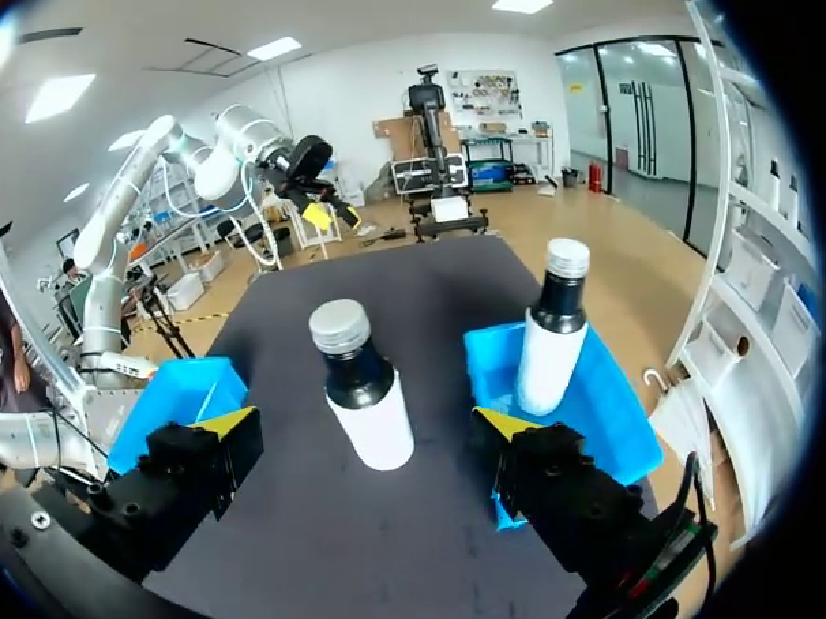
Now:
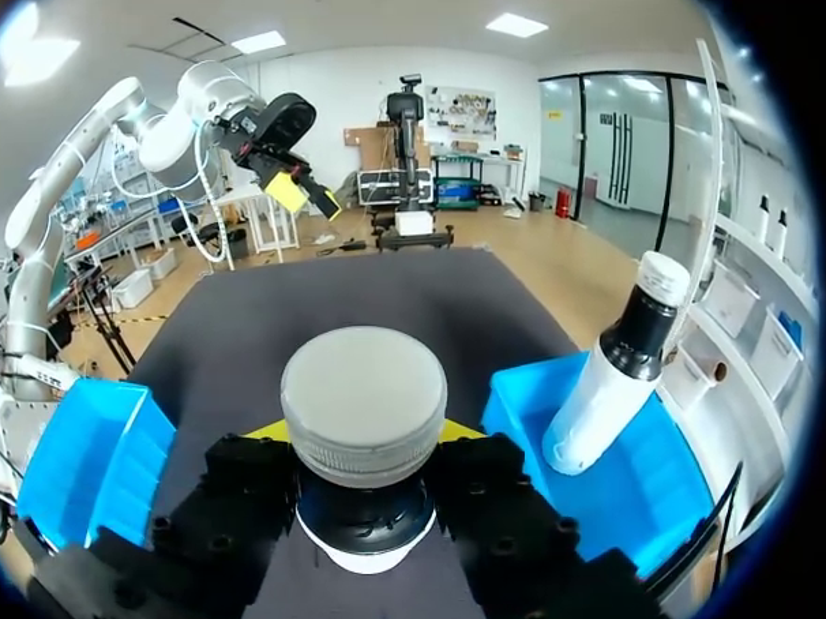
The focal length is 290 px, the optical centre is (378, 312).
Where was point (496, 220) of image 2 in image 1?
[531, 199]
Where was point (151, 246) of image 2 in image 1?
[198, 250]
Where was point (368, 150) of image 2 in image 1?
[398, 140]
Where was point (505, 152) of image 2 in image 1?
[532, 129]
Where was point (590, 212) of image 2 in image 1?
[624, 184]
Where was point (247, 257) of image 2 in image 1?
[293, 253]
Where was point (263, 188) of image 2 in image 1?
[302, 217]
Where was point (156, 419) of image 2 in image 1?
[234, 384]
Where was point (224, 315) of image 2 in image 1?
[280, 307]
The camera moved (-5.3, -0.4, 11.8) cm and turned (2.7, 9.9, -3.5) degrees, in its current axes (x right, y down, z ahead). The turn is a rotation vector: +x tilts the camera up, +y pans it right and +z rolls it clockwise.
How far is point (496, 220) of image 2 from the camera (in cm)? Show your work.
In image 1: (531, 199)
Lens distortion: too large to triangulate
Depth by eye: about 316.8 cm
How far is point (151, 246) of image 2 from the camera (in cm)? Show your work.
In image 1: (198, 250)
Lens distortion: too large to triangulate
Depth by eye: about 347.3 cm
